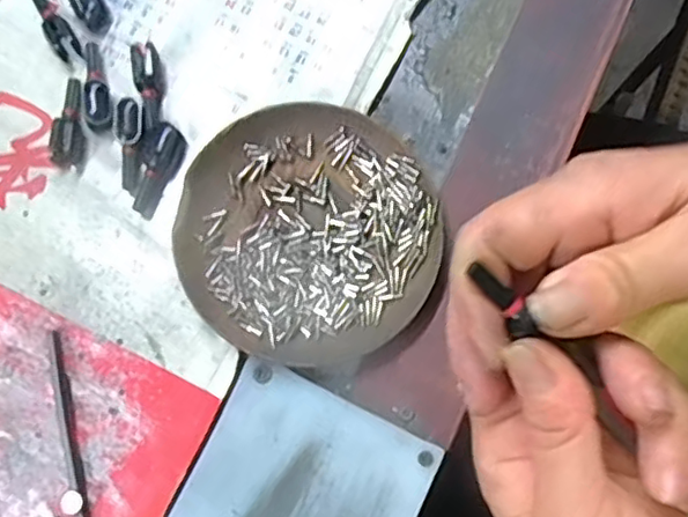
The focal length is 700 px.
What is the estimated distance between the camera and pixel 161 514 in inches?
11.86

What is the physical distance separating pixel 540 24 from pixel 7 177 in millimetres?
268

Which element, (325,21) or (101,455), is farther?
(325,21)

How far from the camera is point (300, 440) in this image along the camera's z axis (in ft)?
0.984

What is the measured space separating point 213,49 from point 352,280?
134 millimetres

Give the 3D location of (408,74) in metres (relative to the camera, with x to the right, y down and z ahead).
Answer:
(0.031, -0.089, 0.337)

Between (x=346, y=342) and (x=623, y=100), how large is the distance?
77.1cm

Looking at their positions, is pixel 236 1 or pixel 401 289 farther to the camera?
pixel 236 1

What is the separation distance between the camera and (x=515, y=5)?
13.49 inches

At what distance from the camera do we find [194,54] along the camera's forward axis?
34.1cm

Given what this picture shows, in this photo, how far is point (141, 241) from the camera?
12.77 inches

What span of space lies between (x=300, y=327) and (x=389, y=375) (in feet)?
0.153

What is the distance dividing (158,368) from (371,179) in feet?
0.421

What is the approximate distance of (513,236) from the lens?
214mm

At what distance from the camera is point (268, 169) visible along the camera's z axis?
32.0 cm

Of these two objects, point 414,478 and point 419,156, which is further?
point 419,156

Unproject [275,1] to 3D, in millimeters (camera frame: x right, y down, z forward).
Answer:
(-34, -127, 344)

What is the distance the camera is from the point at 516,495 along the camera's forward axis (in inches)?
9.00

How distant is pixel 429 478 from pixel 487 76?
18.8 centimetres

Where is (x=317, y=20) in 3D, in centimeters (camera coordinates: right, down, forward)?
(-1.3, -11.7, 34.1)

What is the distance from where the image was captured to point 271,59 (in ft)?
1.111
